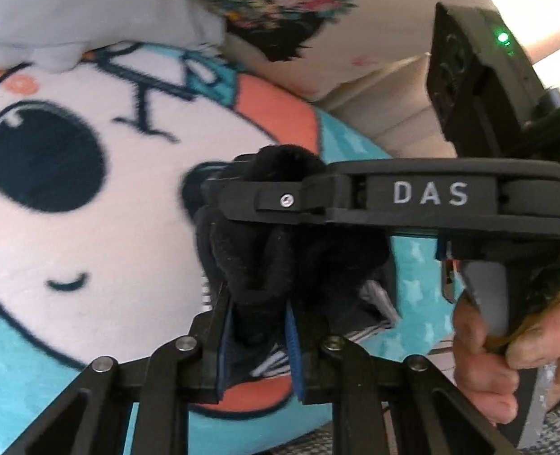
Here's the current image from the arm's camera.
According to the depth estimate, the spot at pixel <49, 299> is 0.112 meters from the camera.
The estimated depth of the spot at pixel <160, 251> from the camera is 0.172 meters.
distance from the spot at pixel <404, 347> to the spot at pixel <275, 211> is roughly 0.350 meters
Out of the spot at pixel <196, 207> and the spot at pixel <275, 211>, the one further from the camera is the spot at pixel <196, 207>.
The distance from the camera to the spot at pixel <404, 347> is 0.342 meters.
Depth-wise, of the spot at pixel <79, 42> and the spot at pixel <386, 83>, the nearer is the spot at pixel <79, 42>.
